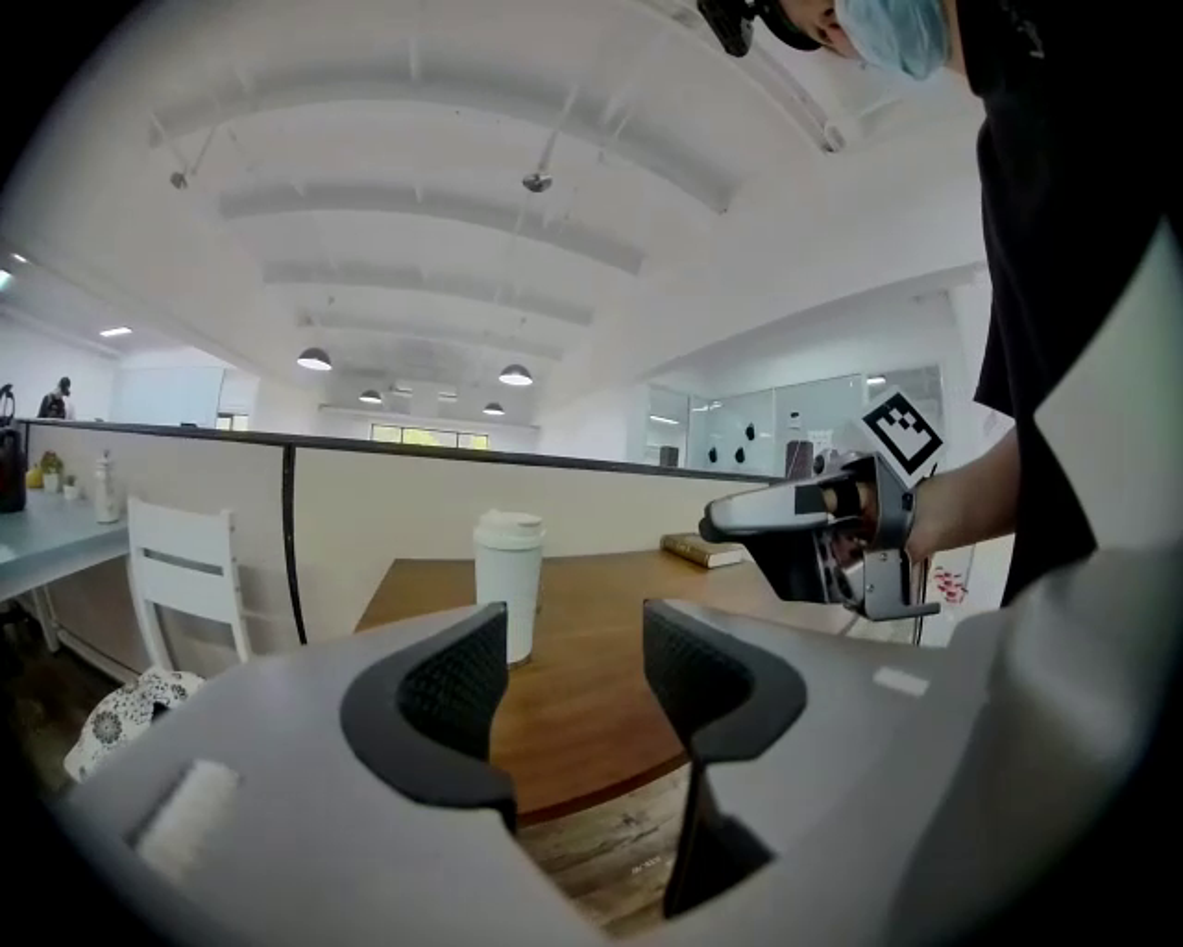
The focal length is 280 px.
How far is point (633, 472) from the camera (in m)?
0.892
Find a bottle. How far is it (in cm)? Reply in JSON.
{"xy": [507, 585], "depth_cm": 29.5}
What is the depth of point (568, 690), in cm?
27.3
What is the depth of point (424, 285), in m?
3.316
